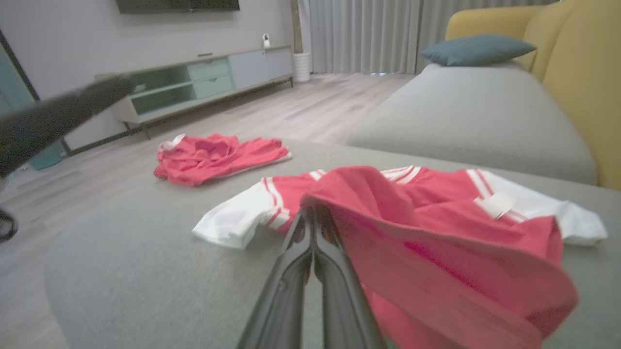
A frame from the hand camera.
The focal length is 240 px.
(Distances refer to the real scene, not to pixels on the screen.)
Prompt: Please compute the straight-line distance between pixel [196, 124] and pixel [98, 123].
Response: 716 mm

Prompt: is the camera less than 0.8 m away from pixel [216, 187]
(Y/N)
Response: Y

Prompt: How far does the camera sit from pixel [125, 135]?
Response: 2019 mm

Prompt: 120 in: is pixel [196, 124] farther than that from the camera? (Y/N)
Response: N

